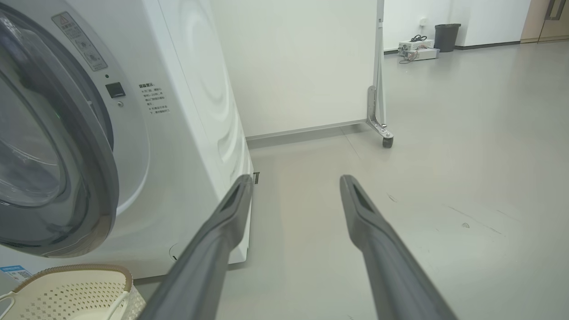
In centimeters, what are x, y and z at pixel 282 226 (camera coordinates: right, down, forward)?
(-0.6, 21.0, 69.2)

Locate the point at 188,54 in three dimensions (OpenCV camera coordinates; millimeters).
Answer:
(-176, -191, 424)

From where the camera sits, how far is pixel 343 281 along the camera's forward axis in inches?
19.88

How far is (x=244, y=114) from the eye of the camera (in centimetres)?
104.3

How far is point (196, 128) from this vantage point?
39.8cm

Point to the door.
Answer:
[63, 180]

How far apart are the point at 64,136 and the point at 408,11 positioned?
13.778ft

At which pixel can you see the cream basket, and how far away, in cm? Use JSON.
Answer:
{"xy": [73, 288], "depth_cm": 47.9}

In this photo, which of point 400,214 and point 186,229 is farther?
point 400,214

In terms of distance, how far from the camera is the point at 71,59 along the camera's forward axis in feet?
1.082

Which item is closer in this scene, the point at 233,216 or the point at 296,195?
the point at 233,216

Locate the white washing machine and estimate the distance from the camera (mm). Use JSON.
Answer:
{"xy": [196, 116], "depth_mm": 406}

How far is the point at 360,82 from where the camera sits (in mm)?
1005

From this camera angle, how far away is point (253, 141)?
1.299 m

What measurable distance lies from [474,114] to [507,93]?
44.9 centimetres

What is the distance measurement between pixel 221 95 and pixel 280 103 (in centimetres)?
42.4

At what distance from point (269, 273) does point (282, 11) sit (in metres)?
0.897

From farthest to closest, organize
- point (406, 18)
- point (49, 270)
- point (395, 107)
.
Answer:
point (406, 18)
point (395, 107)
point (49, 270)

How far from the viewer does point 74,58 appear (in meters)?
0.330

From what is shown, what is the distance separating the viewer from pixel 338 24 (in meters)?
0.899
